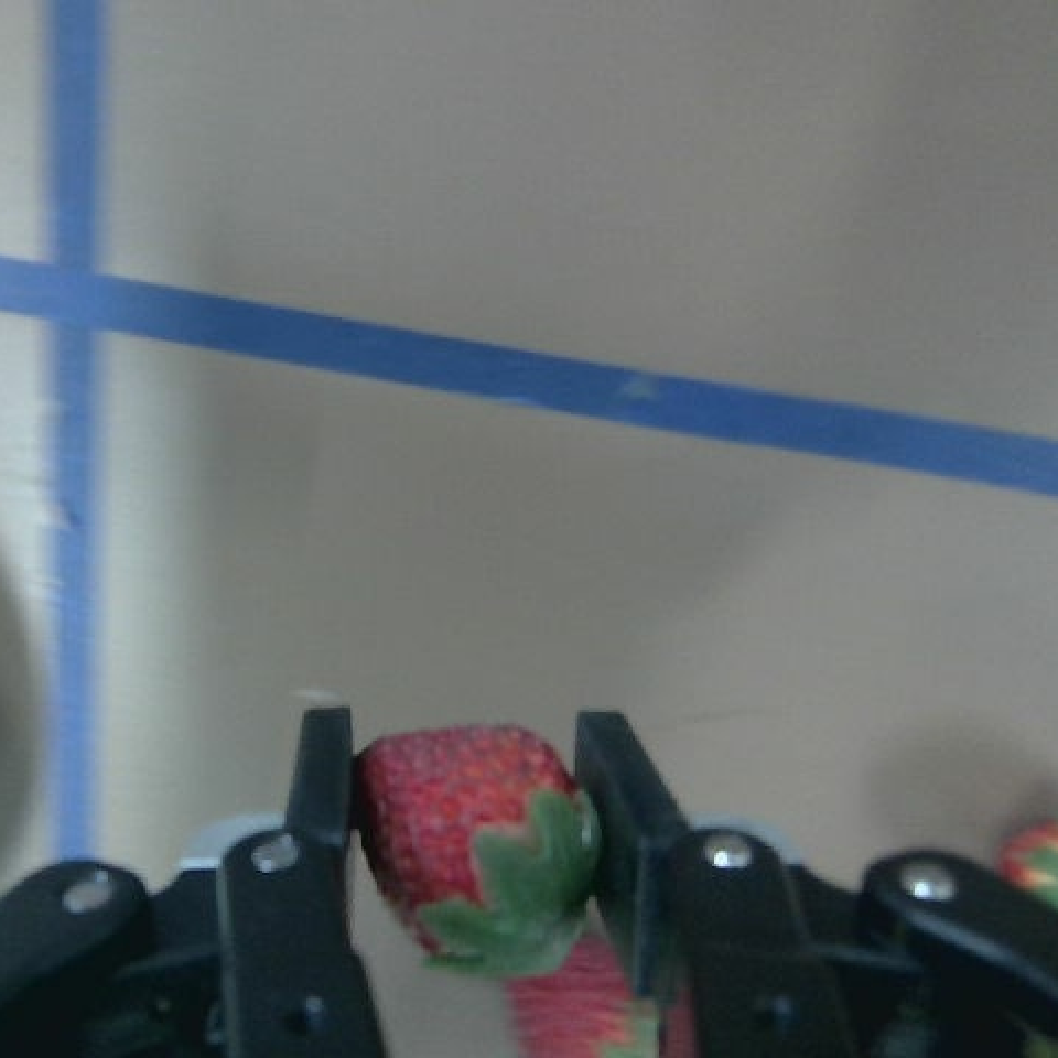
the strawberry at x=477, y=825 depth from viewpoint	4.9 inches
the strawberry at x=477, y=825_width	1.2 inches
